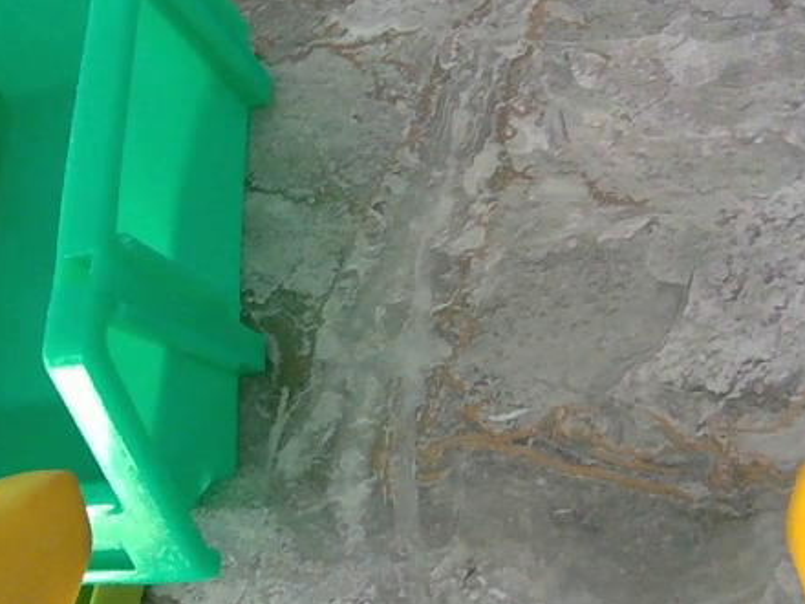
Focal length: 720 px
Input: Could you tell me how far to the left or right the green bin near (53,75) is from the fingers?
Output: Left: 13.7cm.
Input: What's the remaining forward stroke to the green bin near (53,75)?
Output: 18.6cm.
